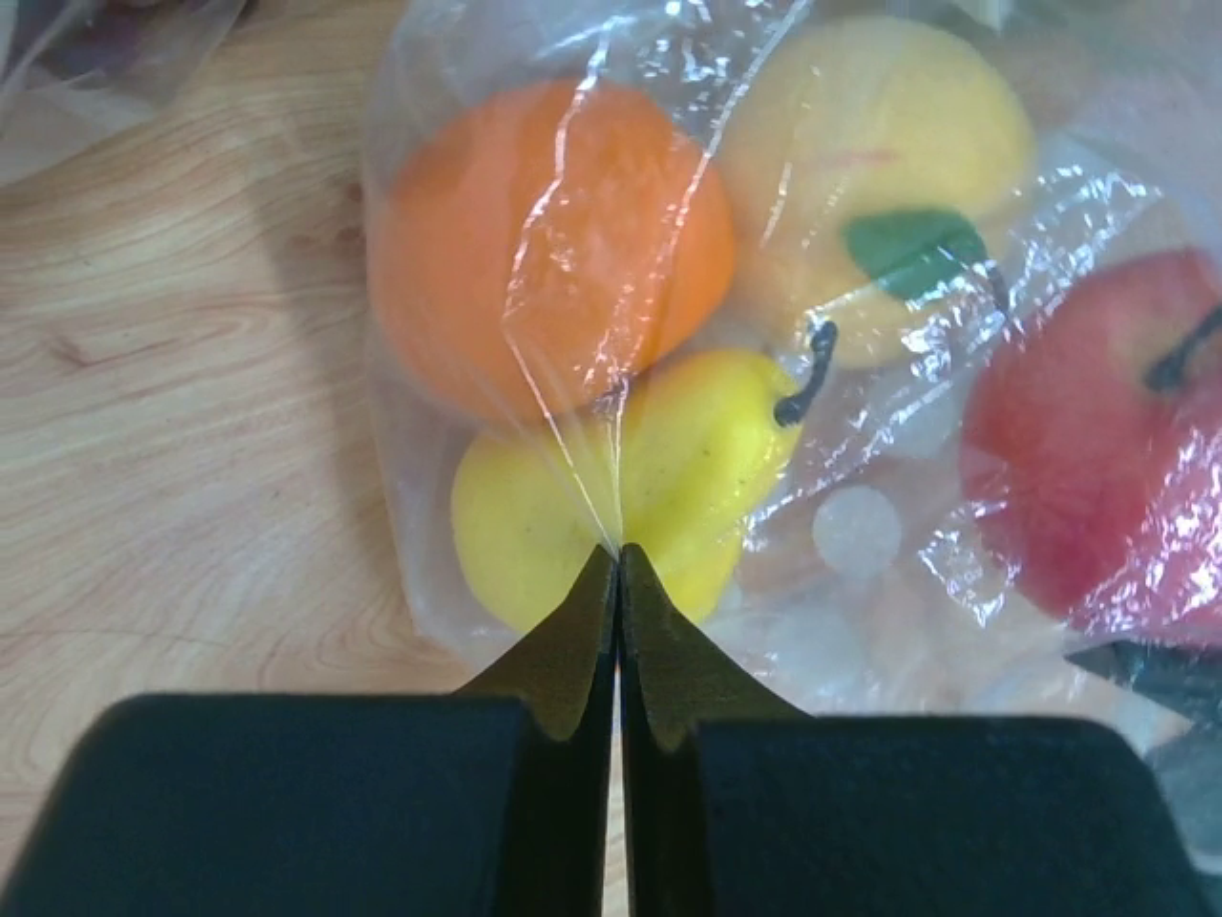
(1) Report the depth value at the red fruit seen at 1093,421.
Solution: 175 millimetres or so.
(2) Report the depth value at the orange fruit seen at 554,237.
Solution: 159 millimetres or so.
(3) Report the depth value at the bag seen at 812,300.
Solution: 182 millimetres or so.
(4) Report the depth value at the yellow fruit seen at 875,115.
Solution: 179 millimetres or so.
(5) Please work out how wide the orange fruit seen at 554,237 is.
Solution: 82 millimetres wide.
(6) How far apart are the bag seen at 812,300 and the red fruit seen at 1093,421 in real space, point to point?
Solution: About 72 millimetres.
